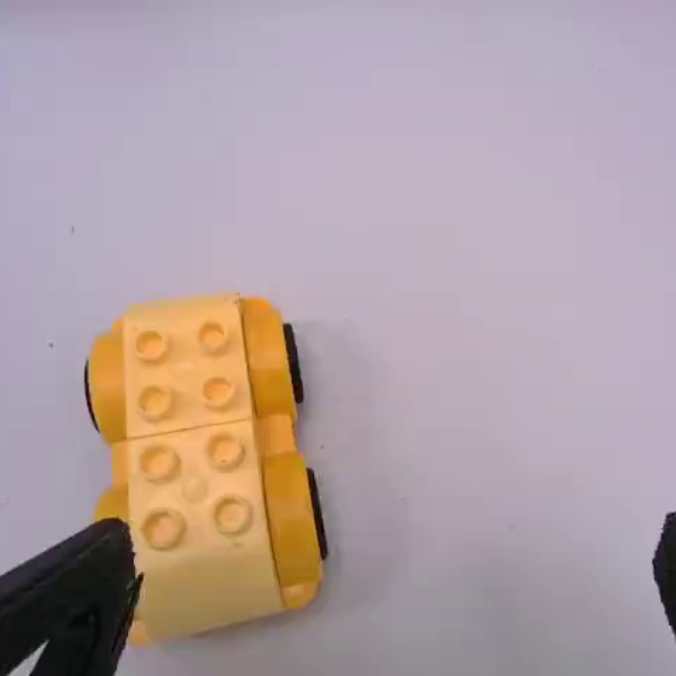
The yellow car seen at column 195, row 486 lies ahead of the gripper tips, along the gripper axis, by 3.7 centimetres.
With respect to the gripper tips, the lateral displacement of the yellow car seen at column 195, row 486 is 5.0 centimetres to the left.
